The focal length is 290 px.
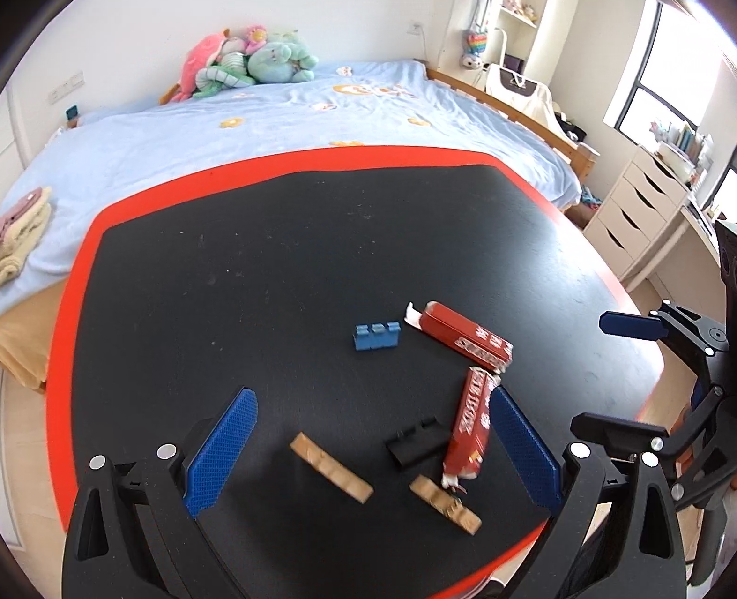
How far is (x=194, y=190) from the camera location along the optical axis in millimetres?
311

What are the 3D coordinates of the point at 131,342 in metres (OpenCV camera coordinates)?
(-0.203, 0.034, 0.184)

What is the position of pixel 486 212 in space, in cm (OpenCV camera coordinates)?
(15.8, -11.9, 35.4)

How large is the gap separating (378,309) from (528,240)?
0.239 meters

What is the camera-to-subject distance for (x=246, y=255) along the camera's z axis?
0.254 metres

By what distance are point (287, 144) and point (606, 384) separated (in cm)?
66.5

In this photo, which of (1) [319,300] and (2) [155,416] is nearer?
(2) [155,416]

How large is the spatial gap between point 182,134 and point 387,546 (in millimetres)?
901

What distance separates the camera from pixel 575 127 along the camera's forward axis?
1.352 meters

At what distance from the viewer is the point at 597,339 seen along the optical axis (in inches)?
9.89

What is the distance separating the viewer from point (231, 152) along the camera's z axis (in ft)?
1.617

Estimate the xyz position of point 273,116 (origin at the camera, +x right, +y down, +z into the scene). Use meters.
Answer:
(-0.257, -0.498, 0.639)

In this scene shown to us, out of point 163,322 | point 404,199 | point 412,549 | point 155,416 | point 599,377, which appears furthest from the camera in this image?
point 404,199

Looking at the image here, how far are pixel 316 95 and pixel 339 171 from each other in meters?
0.686

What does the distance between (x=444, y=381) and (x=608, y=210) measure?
60.36 inches

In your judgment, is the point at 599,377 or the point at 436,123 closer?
the point at 599,377

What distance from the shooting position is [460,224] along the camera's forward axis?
0.326 m

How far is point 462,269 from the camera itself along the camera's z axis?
279mm

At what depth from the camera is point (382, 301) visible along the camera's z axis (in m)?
0.243

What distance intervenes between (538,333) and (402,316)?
0.455 ft

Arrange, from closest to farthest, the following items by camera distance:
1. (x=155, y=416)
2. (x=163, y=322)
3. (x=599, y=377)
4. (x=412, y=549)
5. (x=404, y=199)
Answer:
(x=412, y=549), (x=155, y=416), (x=163, y=322), (x=599, y=377), (x=404, y=199)

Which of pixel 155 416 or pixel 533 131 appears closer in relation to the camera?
pixel 155 416

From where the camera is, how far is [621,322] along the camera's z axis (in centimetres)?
15.1
